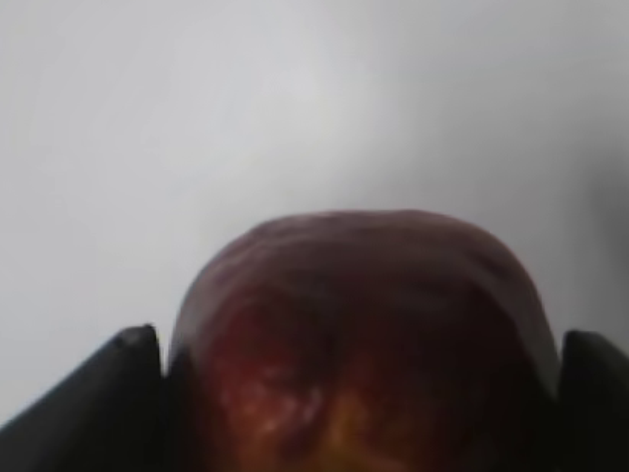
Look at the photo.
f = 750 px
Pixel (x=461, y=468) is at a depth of 9.7 centimetres.
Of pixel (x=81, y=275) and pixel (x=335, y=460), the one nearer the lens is pixel (x=335, y=460).
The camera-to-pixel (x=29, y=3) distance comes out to 22.7 centimetres.
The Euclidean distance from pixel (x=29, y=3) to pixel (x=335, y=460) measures 18.7 centimetres.
